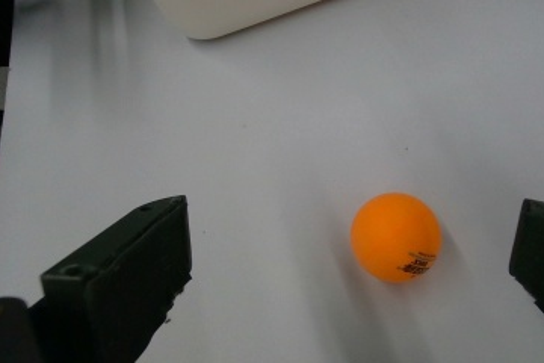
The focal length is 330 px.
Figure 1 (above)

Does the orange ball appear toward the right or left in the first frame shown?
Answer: right
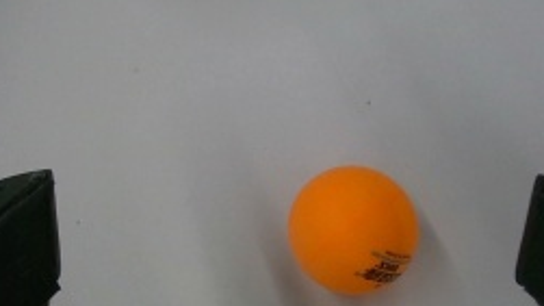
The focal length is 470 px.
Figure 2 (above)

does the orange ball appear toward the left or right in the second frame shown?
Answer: right
